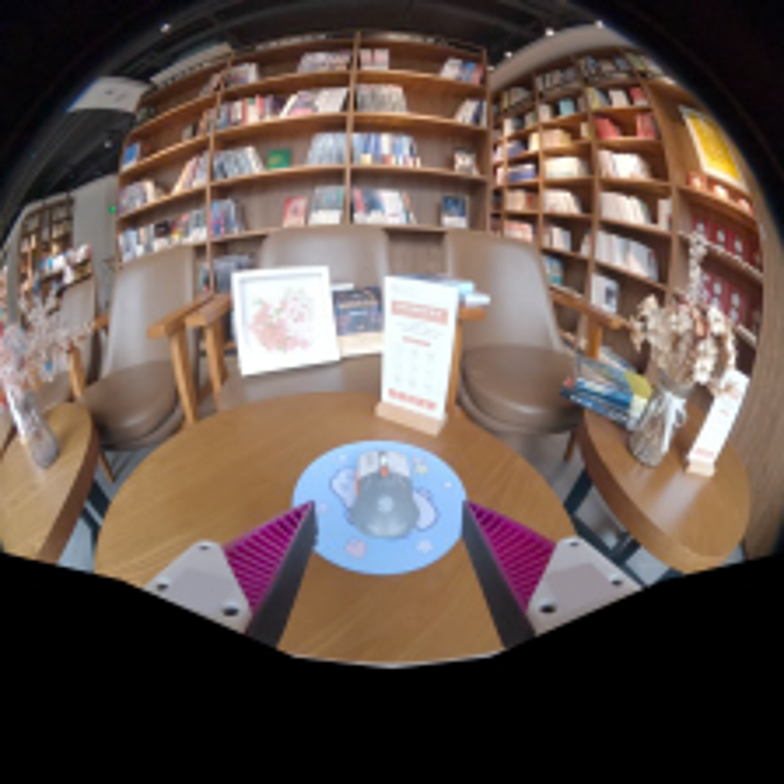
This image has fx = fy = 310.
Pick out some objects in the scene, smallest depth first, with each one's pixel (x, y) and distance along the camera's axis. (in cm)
- round blue mouse pad: [341, 484], 35.3 cm
- white sign with wooden base: [418, 348], 41.4 cm
- book: [628, 390], 49.8 cm
- book: [586, 400], 51.7 cm
- white framed picture: [281, 316], 79.2 cm
- book: [358, 313], 90.4 cm
- brown leather chair: [351, 253], 93.3 cm
- brown leather chair: [516, 362], 93.3 cm
- book: [278, 159], 142.5 cm
- book: [327, 204], 150.4 cm
- book: [295, 208], 165.6 cm
- book: [453, 208], 170.2 cm
- book: [603, 292], 184.8 cm

